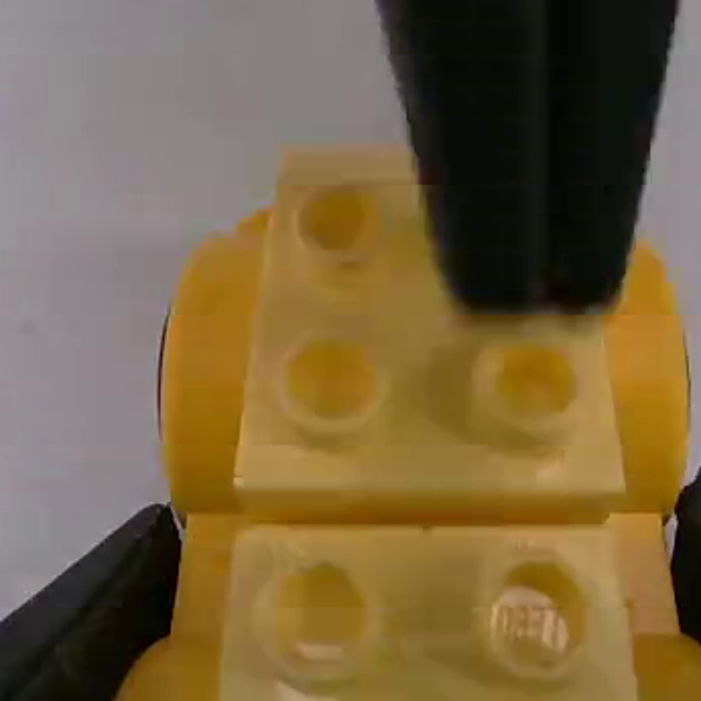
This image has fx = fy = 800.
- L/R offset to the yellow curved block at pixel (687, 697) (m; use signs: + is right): 0.02
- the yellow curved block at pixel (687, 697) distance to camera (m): 0.06
